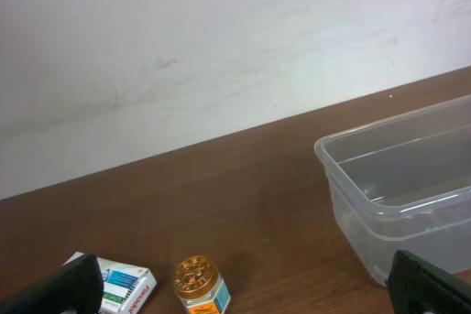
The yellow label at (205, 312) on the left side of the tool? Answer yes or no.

Yes

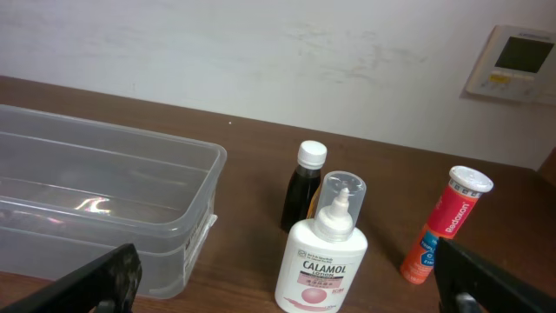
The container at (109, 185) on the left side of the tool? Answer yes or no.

Yes

